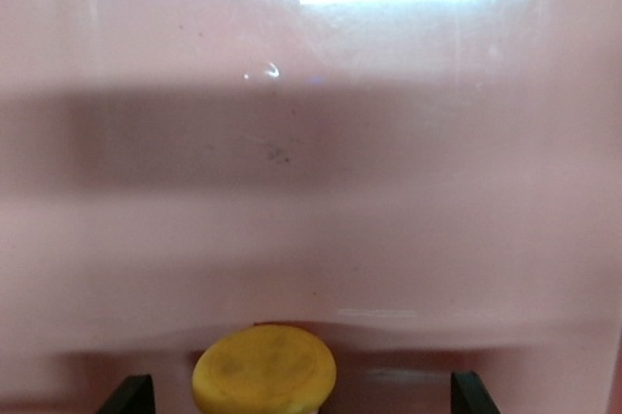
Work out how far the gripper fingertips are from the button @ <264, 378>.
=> 0.028 meters
